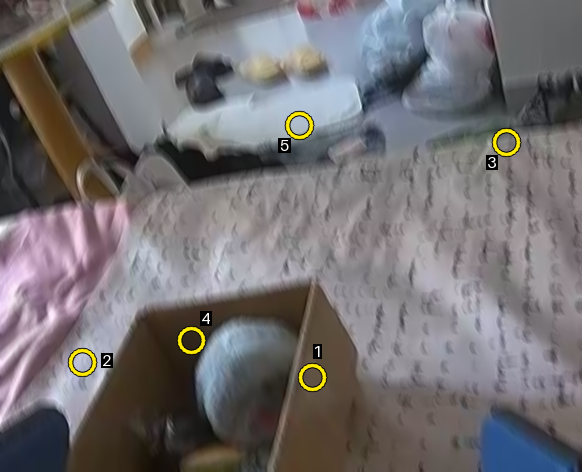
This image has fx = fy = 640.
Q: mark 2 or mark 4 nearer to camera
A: mark 4
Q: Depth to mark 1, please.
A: ~40.0 centimeters
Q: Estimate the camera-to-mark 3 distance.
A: ~68.7 centimeters
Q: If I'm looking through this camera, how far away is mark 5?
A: ~191.2 centimeters
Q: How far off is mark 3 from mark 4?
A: ~41.3 centimeters
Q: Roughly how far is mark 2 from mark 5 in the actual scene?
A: ~137.0 centimeters
